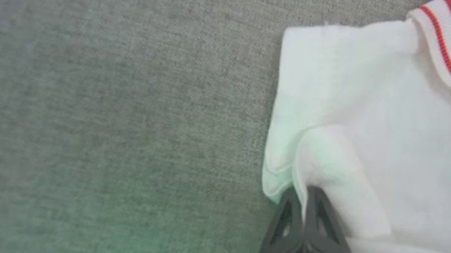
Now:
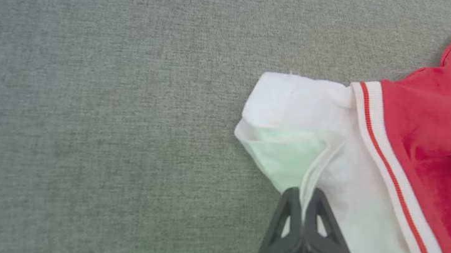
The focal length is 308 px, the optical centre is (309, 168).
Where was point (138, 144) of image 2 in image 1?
[273, 33]
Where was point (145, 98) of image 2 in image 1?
out of view
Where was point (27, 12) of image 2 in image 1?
out of view
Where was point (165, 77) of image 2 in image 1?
out of view
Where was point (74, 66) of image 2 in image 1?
out of view
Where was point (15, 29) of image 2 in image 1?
out of view
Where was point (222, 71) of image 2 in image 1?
out of view
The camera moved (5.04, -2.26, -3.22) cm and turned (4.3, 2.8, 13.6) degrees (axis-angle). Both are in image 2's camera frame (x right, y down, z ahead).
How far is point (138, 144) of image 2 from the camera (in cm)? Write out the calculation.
Same point in image 1: (273, 33)
Lens distortion: small
Without the rotation = (273, 33) rotated by (-4.3, -2.8, -13.6) degrees = (231, 72)
Disparity in x = 231 - 138 = 93 px
Pixels from centre = 231 - 309 = -78 px
Depth = (focal length · move right - pixels from centre · move ahead) / disparity = (308 · 5.04 - (-78) · (-3.22)) / 93 = (1552.32 - 251.16) / 93 = 1301.16 / 93 = 14.0 cm
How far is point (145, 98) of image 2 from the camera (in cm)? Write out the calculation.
Same point in image 1: out of view, so can't triangulate
Estimated depth ≈ 14.6 cm
